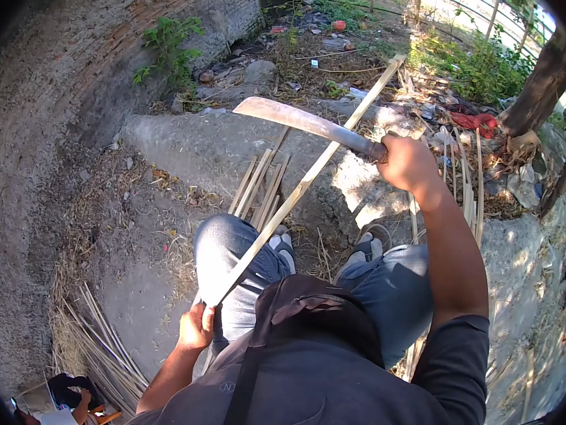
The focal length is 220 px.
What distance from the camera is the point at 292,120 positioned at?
368 mm

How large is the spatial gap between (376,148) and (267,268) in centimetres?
33.1

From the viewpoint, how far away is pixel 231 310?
0.400 m

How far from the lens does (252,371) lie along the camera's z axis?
0.652 feet

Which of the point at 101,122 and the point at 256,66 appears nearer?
the point at 101,122

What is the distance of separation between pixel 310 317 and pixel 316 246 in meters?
0.447

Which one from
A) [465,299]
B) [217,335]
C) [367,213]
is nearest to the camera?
[465,299]

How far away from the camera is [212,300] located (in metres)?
0.402

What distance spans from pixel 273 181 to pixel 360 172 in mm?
329

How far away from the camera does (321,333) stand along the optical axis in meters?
0.340

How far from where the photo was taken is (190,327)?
14.61 inches

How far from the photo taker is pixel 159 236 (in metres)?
0.882

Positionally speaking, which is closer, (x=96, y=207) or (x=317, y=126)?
(x=317, y=126)

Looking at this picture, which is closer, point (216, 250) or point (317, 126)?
point (317, 126)

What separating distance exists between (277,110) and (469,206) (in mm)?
709

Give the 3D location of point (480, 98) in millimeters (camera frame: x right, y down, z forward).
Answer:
(1600, -941, 1015)

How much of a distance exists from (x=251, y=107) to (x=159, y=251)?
78.5 centimetres

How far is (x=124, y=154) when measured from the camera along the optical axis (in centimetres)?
101.7

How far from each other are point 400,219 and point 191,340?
72.5 centimetres

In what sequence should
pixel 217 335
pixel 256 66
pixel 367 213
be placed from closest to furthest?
pixel 217 335 < pixel 367 213 < pixel 256 66

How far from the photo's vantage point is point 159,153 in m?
0.973

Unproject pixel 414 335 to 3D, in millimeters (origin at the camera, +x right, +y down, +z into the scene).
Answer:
(269, 249, 331)

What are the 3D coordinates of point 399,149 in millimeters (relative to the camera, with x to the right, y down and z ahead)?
(195, -107, 318)
